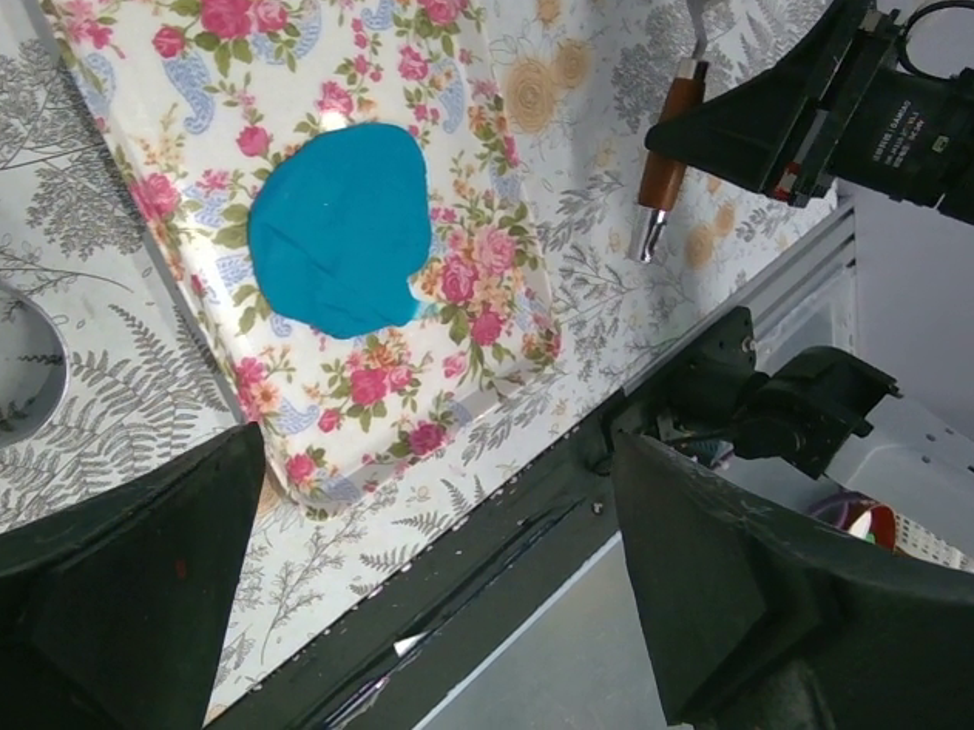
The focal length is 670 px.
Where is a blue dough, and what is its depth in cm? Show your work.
Position in the image: (340, 209)
Endpoints: (331, 131), (348, 337)
Size in pixels = √((348 − 331)² + (337 − 131)²) = 207 px
Actual size ≈ 10.9 cm
Distance = focal length × actual size / size in pixels = 670 × 10.9 / 207 = 35.3 cm
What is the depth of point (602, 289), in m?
0.497
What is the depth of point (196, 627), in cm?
11.0
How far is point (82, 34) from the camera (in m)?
0.274
